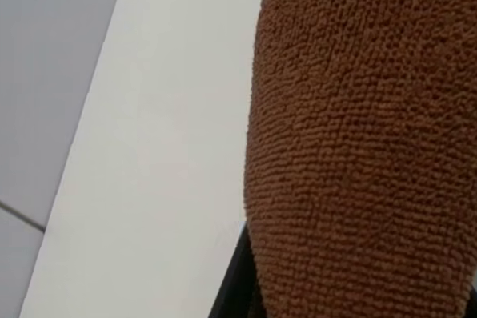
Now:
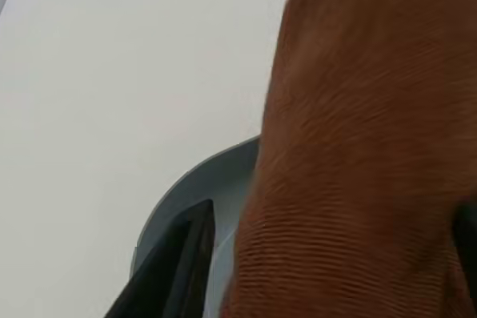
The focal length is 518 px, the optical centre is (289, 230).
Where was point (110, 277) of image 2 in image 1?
[202, 288]
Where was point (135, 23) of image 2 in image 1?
[206, 84]
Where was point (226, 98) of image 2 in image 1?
hidden
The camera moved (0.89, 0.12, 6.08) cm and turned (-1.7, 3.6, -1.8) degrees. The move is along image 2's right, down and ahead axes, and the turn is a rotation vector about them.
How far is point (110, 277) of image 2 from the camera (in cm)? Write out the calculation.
In image 1: (202, 288)
Lens distortion: small
With the camera's turn undone = (202, 288) rotated by (1.7, -3.6, 1.8) degrees = (167, 270)
Shift in x = 167 - 110 = 57 px
Pixels from centre = 167 - 289 = -122 px
Depth = (focal length * move right - pixels from centre * move ahead) / shift = (518 * 0.89 - (-122) * 6.08) / 57 = (461.02 - (-741.76)) / 57 = 1202.78 / 57 = 21.1 cm
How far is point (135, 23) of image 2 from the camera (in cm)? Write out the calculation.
In image 1: (206, 84)
Lens distortion: small
With the camera's turn undone = (206, 84) rotated by (1.7, -3.6, 1.8) degrees = (176, 62)
Shift in x = 176 - 135 = 41 px
Pixels from centre = 176 - 289 = -113 px
Depth = (focal length * move right - pixels from centre * move ahead) / shift = (518 * 0.89 - (-113) * 6.08) / 41 = (461.02 - (-687.04)) / 41 = 1148.06 / 41 = 28.0 cm
